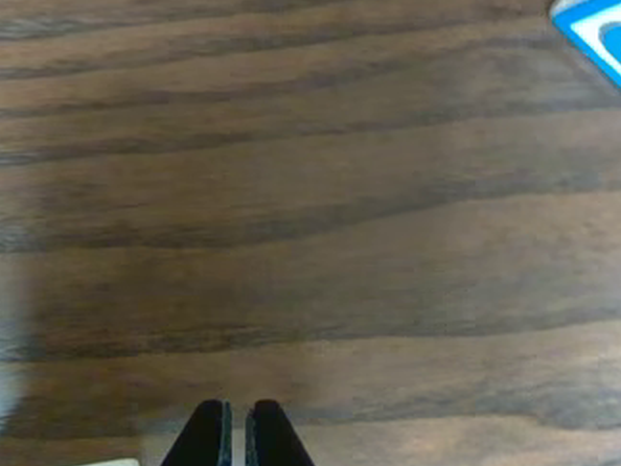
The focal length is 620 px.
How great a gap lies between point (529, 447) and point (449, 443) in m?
0.016

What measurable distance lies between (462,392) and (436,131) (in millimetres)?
48

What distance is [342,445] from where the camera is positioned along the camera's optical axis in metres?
0.114

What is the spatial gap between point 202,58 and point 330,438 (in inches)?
2.76

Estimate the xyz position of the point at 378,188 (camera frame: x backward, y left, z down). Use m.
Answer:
(-0.112, -0.012, -0.008)

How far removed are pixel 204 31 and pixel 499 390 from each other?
0.275 ft

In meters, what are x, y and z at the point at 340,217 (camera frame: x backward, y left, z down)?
(-0.111, -0.005, -0.003)

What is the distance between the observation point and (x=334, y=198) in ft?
0.362

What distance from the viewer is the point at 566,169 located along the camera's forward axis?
0.121 metres

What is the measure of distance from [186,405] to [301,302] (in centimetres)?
2.7

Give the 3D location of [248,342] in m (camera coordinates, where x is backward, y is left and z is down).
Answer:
(-0.108, 0.011, 0.019)

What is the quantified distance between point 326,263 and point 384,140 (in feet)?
0.079

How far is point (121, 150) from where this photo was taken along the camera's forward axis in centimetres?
10.1

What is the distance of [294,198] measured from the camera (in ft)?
0.357

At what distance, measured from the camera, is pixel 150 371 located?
10.4 centimetres

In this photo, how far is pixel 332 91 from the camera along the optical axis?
0.109m

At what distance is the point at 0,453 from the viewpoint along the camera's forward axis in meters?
0.099

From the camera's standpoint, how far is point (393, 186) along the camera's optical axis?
0.113 meters
